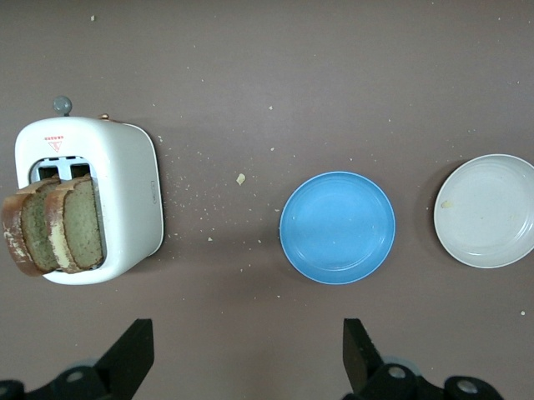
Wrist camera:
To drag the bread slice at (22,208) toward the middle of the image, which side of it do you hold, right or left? right
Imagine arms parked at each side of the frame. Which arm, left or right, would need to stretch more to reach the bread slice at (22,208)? right
